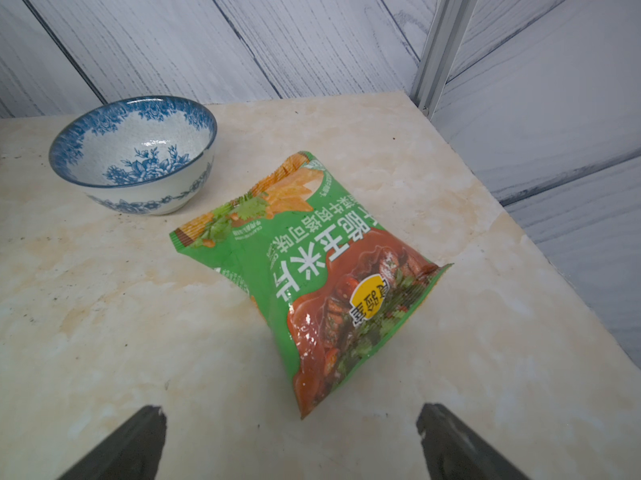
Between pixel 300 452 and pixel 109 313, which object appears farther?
pixel 109 313

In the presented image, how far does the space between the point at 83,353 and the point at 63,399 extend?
24 mm

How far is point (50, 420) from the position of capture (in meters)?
0.125

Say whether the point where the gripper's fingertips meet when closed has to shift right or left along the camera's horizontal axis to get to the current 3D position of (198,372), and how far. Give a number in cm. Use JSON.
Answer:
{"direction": "left", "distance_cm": 6.2}

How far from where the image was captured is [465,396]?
0.157 metres

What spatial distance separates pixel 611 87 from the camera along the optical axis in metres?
0.251

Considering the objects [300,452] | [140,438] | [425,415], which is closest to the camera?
[140,438]

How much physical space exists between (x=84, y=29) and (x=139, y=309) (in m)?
0.311

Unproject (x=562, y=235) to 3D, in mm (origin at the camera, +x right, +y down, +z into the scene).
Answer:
(230, -4, 286)

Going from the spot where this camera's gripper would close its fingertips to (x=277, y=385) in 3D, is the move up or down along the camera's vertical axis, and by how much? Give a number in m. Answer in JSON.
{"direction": "down", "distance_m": 0.022}

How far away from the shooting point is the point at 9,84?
286 mm

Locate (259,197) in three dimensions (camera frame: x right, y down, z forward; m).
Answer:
(-0.036, -0.023, 0.154)

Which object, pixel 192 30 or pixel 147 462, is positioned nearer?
pixel 147 462

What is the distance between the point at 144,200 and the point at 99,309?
0.245 ft

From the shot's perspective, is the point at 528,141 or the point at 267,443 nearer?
the point at 267,443

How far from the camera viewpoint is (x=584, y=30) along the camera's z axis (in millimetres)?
263

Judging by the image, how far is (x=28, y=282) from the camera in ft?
0.556

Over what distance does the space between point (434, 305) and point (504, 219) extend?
0.380 ft

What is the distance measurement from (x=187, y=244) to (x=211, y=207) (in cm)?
8.5

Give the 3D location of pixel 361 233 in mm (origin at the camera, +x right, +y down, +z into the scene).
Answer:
(22, -3, 154)

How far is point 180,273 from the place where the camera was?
186 millimetres

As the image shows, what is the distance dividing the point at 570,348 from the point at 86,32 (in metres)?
0.505

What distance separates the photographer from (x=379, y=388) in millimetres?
154

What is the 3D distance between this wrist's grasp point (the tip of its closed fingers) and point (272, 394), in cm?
6.2

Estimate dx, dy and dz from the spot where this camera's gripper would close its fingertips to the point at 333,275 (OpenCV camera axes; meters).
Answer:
(0.015, -0.038, 0.048)

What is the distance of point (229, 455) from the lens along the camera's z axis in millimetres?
126

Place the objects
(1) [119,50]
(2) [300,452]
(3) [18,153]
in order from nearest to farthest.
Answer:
(2) [300,452] < (3) [18,153] < (1) [119,50]
